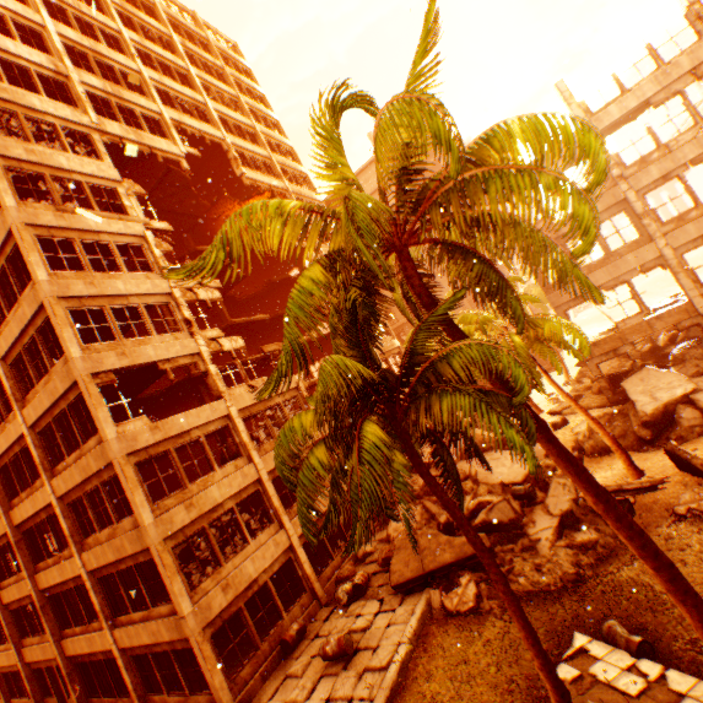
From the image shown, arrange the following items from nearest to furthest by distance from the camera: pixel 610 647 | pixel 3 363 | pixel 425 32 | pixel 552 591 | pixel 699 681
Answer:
1. pixel 425 32
2. pixel 699 681
3. pixel 610 647
4. pixel 552 591
5. pixel 3 363

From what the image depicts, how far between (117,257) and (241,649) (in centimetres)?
1642

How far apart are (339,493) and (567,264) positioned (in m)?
6.32

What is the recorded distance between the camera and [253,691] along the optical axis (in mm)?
12761

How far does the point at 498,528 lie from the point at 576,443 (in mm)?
7741

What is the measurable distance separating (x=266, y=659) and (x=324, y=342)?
23.4 m

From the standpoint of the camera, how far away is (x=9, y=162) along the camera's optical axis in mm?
14405

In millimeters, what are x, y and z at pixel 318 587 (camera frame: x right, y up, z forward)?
(-1394, -9720, 16390)

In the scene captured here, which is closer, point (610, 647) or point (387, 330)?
point (610, 647)

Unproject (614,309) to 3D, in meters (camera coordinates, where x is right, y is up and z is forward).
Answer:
(45.59, 7.38, 68.77)

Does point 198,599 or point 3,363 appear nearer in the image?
point 198,599

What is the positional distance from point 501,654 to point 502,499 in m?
5.79

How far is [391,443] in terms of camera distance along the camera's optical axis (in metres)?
5.18

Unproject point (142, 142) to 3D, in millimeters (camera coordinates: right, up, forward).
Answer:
(-11041, 11050, 20428)

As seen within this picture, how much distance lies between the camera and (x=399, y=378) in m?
6.45

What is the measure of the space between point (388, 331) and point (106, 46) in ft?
86.4

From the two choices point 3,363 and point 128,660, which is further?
point 3,363

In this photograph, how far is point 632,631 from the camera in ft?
31.1

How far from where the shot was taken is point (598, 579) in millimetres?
11053

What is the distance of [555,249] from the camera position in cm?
763

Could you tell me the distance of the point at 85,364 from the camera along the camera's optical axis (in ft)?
43.3

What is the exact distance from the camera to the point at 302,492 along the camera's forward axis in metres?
6.12

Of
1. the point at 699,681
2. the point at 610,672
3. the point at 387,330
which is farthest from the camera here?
the point at 387,330
